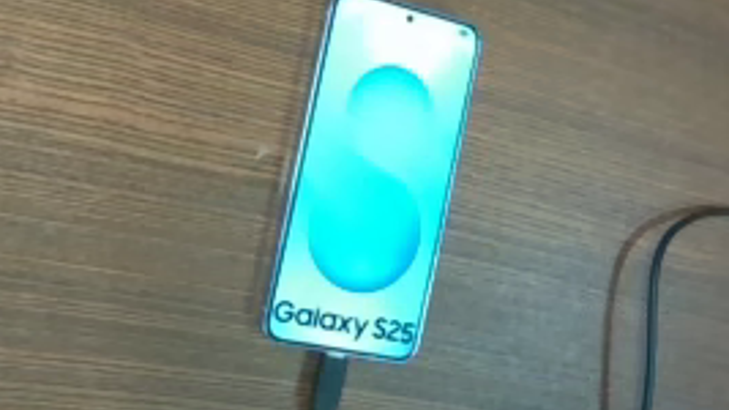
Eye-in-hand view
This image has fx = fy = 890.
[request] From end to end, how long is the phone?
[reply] 14.5 cm
